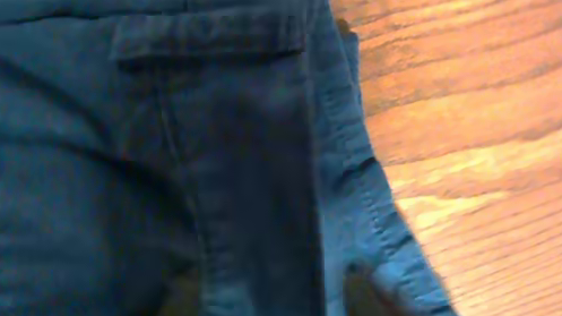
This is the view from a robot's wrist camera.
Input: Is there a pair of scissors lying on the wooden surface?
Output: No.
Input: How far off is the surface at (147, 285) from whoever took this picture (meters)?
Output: Around 0.151 m.
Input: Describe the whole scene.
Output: A dark blue fabric item, which looks like a garment with visible seams, lies on a wooden surface with a warm orange-brown grain. The fabric fills most of the left and middle of the view, while the bare wood shows on the right. Blurry dark shapes appear along the bottom edge.
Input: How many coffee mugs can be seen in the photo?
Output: None.
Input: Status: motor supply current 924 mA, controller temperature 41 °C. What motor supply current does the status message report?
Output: The motor supply current is 924 mA.
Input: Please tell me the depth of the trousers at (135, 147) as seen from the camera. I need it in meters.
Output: Around 0.150 m.
